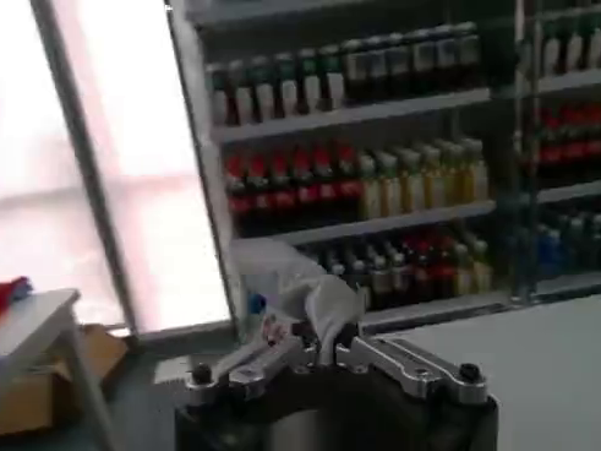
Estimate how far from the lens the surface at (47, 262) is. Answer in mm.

1970 millimeters

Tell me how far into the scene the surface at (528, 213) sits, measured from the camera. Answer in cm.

127.6 centimeters

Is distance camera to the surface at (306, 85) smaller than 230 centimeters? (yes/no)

Yes

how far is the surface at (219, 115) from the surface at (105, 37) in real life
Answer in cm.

86.7 centimeters

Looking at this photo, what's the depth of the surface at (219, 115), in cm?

126.5 centimeters

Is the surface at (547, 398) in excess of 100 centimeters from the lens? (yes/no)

No

